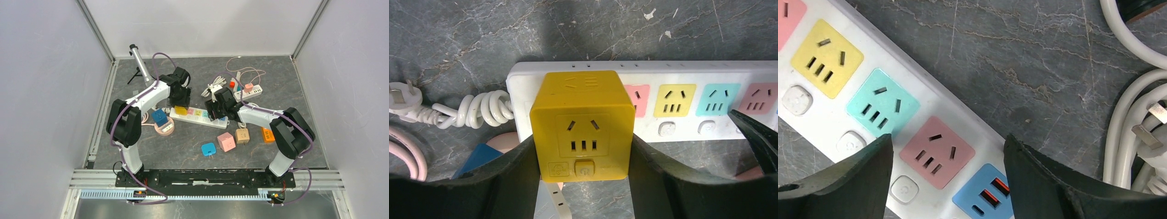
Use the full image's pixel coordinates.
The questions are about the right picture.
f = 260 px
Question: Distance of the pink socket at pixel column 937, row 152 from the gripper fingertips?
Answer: 1.1 centimeters

